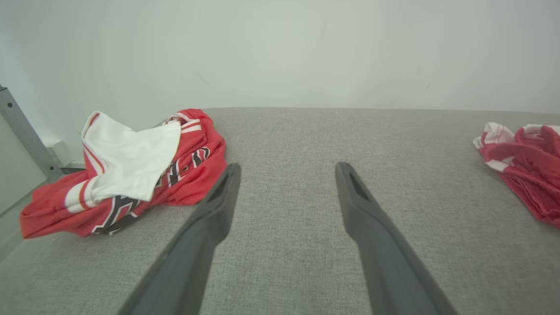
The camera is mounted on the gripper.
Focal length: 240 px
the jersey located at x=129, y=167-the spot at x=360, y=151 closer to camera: the jersey located at x=129, y=167
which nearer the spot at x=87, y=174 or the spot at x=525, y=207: the spot at x=525, y=207
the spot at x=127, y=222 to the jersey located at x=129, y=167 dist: 5.4 cm
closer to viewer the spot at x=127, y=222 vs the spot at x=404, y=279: the spot at x=404, y=279
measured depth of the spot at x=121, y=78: 67.3 cm
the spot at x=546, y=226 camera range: 19.2 cm
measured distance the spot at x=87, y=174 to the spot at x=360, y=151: 31.6 cm
